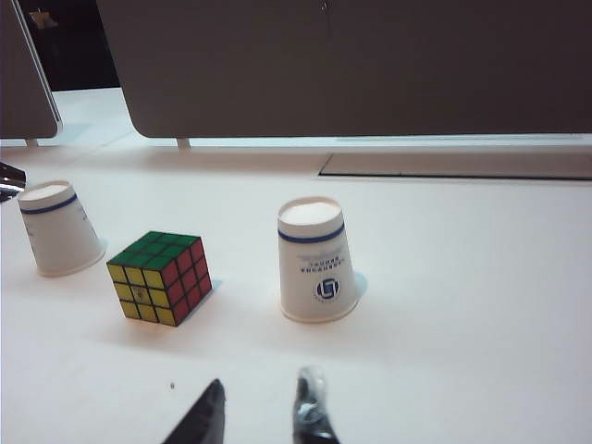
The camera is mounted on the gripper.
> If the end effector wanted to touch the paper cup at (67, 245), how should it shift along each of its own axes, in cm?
Left by 24.6 cm, down by 17.5 cm, forward by 30.2 cm
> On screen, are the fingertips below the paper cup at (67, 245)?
Yes
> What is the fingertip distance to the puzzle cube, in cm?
26.4 cm
